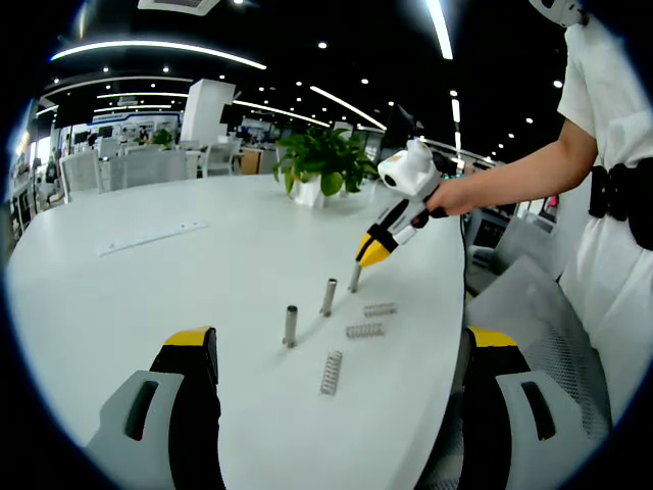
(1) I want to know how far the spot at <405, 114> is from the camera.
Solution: 1.73 metres.
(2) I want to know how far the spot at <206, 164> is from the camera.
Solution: 2.38 metres.
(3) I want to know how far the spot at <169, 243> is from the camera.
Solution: 0.35 metres.
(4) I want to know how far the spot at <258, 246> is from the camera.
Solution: 0.43 metres.
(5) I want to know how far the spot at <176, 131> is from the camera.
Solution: 4.21 metres.
